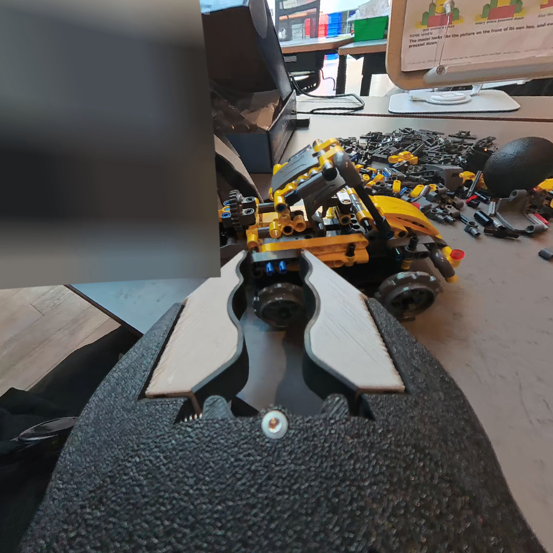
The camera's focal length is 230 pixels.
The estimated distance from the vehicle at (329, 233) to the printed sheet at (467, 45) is 481 millimeters.
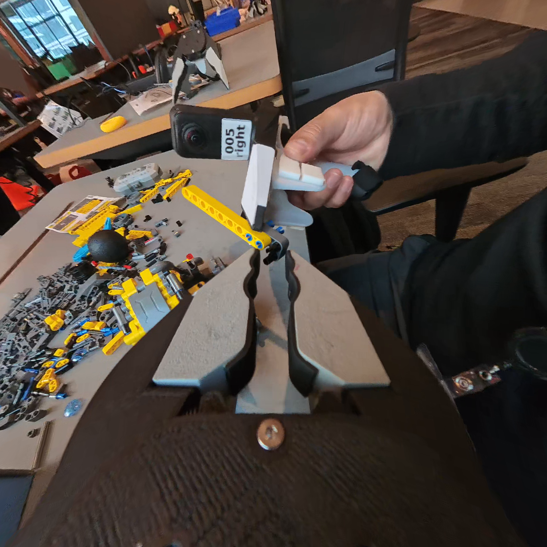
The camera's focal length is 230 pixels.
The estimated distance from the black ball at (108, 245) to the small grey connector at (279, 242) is 324 millimeters.
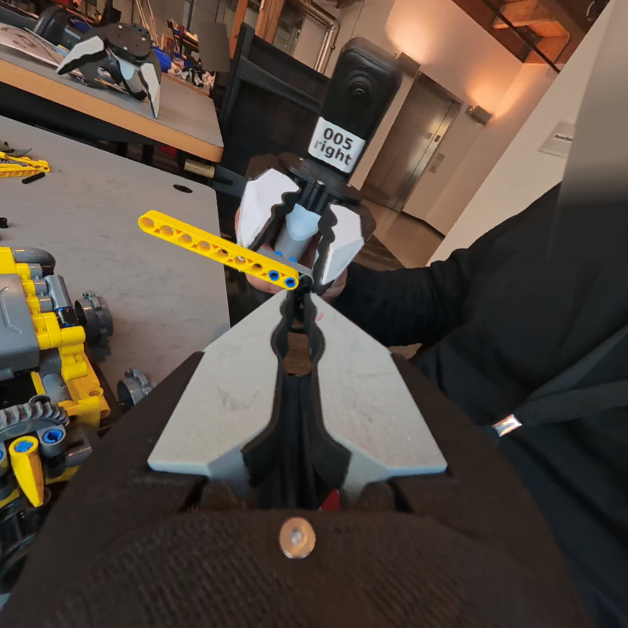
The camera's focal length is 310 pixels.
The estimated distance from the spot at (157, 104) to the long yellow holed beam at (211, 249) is 627 millimeters.
